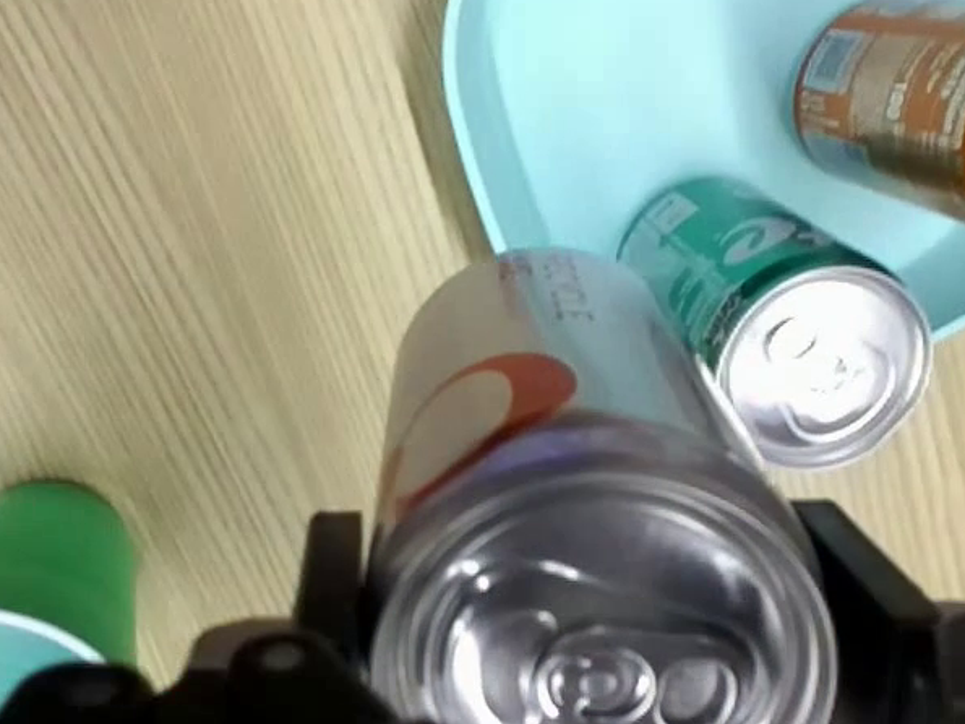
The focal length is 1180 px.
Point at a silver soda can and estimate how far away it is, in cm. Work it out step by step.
Location: (607, 630)
Edges: (373, 543), (805, 543)
Size in pixels = 805 - 373 = 432 px
Real size ≈ 5.0 cm
Distance from the camera = focal length · real size / size in pixels = 1180 · 5.0 / 432 = 13.7 cm
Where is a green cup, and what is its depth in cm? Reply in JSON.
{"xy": [15, 609], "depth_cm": 29.5}
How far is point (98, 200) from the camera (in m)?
0.373
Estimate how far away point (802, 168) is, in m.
0.384
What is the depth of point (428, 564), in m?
0.140
